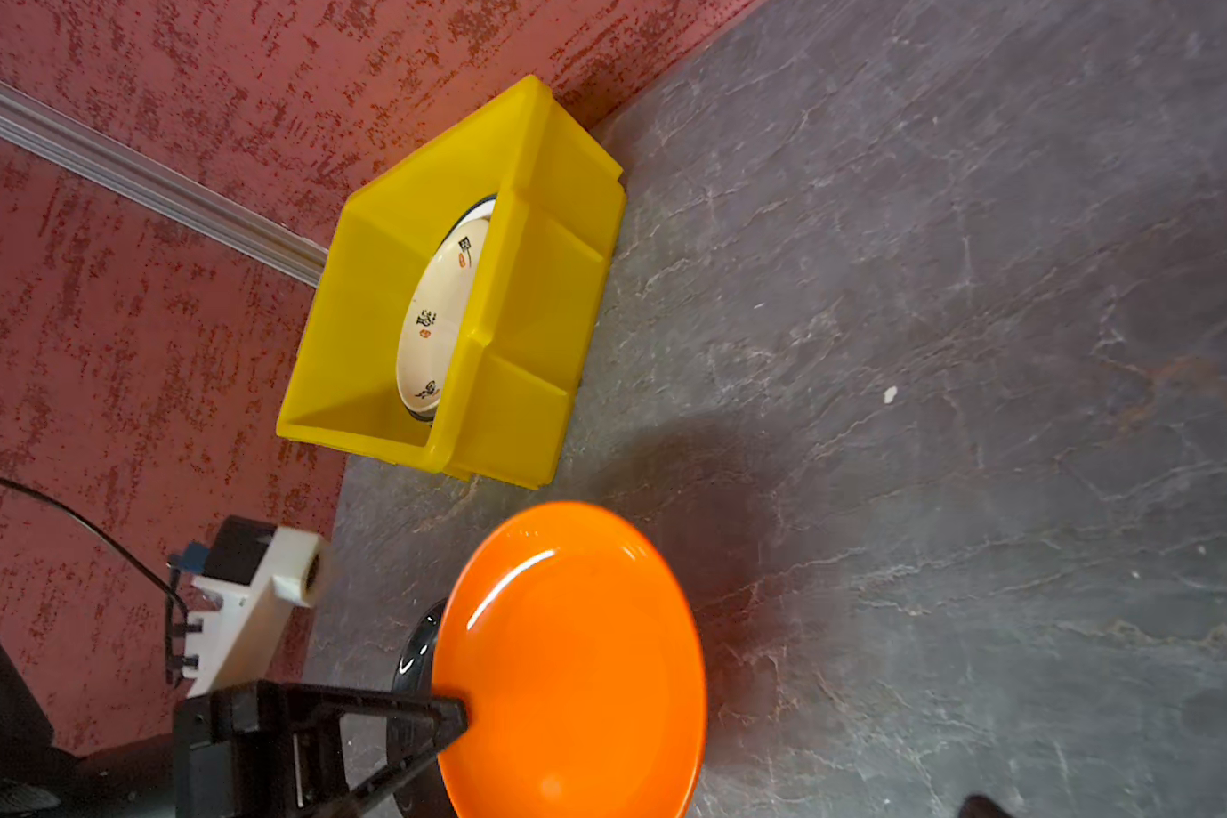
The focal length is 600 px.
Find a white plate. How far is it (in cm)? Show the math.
Position in the image: (448, 279)
Edges: (407, 410), (462, 217)
Span in pixels = sqrt((462 - 407)^2 + (410 - 217)^2) = 201 px
Physical span ≈ 15.8 cm
Depth = focal length * physical span / span in pixels = 600 * 15.8 / 201 = 47.2 cm
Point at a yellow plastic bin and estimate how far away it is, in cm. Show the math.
Position in the image: (519, 149)
Edges: (411, 465), (510, 88)
Span in pixels = sqrt((510 - 411)^2 + (465 - 88)^2) = 390 px
Physical span ≈ 24.1 cm
Depth = focal length * physical span / span in pixels = 600 * 24.1 / 390 = 37.1 cm
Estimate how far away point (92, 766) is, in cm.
24.4
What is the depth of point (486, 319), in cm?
35.7
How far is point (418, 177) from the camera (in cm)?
51.6
